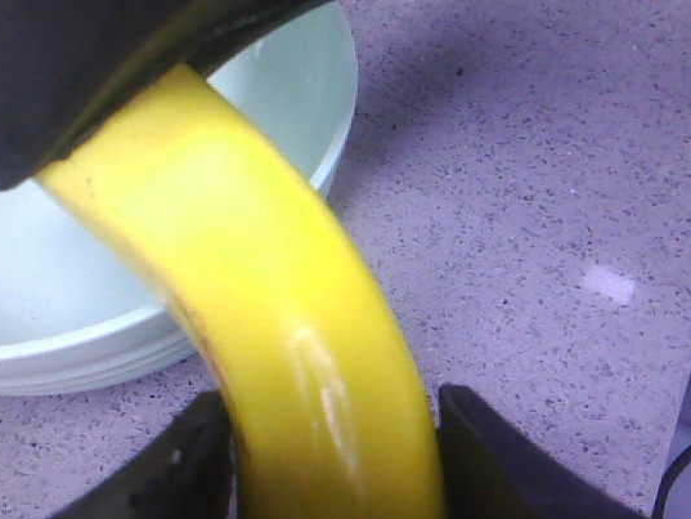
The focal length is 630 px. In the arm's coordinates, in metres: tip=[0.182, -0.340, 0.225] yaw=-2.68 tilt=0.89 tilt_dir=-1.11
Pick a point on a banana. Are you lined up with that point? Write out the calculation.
Banana: at (178, 183)
Where the gripper would land if lowered vertically: (329, 464)
Gap right in the image ≈ -0.027 m
Gap up in the image ≈ 0.033 m
Image right, in the arm's axes = (cos(yaw), sin(yaw)) = (cos(-2.68), sin(-2.68)) = (-0.895, -0.445)
Image up, in the arm's axes = (-sin(yaw), cos(yaw)) = (0.445, -0.895)
Move = gap right · image right + gap up · image up = -0.027 · (-0.895, -0.445) + 0.033 · (0.445, -0.895) = (0.039, -0.018) m
Goal = tip + move = (0.182, -0.340) + (0.039, -0.018) = (0.221, -0.358) m
Length of the move = √(0.039² + (-0.018)²) = 0.043 m
Lined up (within 0.02 m)? 0.043 ≥ 0.02, so no
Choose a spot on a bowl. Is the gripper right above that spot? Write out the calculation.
Bowl: at (31, 309)
Where the gripper would land if lowered vertically: (329, 464)
Gap right in the image ≈ -0.111 m
Gap up in the image ≈ 0.083 m
Image right, in the arm's axes = (cos(yaw), sin(yaw)) = (cos(-2.68), sin(-2.68)) = (-0.895, -0.445)
Image up, in the arm's axes = (-sin(yaw), cos(yaw)) = (0.445, -0.895)
Move = gap right · image right + gap up · image up = -0.111 · (-0.895, -0.445) + 0.083 · (0.445, -0.895) = (0.136, -0.025) m
Goal = tip + move = (0.182, -0.340) + (0.136, -0.025) = (0.318, -0.365) m
Length of the move = √(0.136² + (-0.025)²) = 0.138 m
Lined up (within 0.02 m)? 0.138 ≥ 0.02, so no
